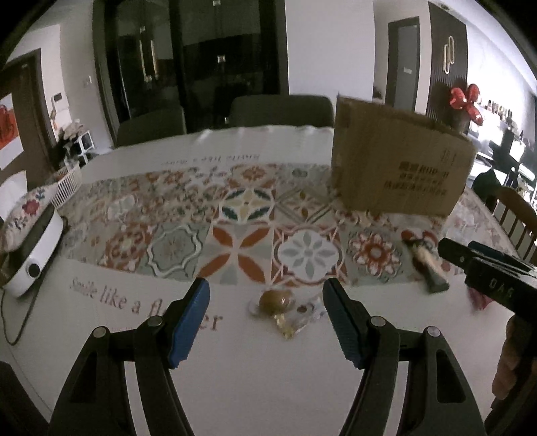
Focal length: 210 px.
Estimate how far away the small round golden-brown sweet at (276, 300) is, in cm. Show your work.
Real size ≈ 2.4 cm
Endpoints: (276, 289), (276, 314)
Size in the image = 314 - 289 = 25 px
Depth = focal length × real size / size in the image = 210 × 2.4 / 25 = 20.2 cm
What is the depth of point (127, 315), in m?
0.186
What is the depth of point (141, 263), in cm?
24.3
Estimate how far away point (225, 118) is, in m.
1.377
